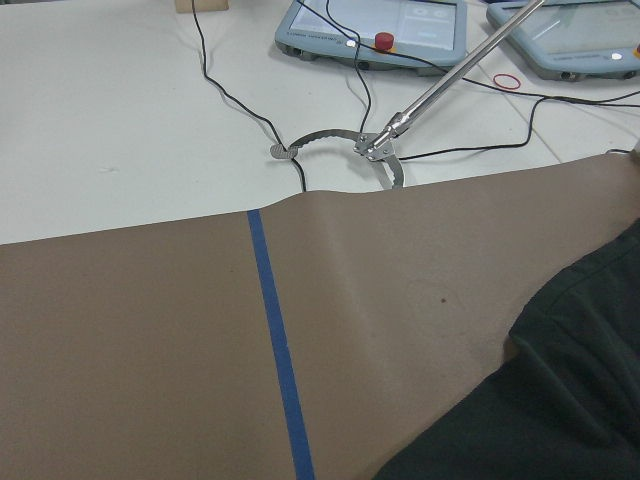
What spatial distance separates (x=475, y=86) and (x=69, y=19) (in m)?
0.689

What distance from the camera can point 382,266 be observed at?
1.156 ft

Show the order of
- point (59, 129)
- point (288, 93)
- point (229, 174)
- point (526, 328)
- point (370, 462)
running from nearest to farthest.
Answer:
point (370, 462)
point (526, 328)
point (229, 174)
point (59, 129)
point (288, 93)

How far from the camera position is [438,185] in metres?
0.411

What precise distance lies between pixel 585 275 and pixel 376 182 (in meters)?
0.272

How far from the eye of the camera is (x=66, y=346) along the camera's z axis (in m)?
0.303

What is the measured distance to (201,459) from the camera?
261 mm

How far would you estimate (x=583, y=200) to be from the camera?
15.95 inches

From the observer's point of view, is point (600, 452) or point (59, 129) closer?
point (600, 452)

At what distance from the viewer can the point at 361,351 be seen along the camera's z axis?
307 mm

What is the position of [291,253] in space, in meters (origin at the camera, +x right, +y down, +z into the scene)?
(-0.022, 0.008, 0.356)

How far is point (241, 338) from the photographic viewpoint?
31.0 cm

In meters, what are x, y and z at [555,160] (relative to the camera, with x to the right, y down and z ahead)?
(0.306, -0.107, 0.606)

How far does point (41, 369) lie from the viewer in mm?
293

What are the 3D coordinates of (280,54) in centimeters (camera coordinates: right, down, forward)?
(-6.4, -30.3, 74.9)

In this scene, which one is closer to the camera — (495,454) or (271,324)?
(495,454)

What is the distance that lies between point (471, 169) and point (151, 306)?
16.94 inches

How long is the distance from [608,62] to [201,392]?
764 millimetres

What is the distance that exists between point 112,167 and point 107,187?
3.5cm

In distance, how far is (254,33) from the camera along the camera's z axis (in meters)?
0.789

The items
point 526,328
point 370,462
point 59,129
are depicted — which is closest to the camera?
point 370,462

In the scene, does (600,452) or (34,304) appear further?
(34,304)

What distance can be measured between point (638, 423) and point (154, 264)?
1.095 feet
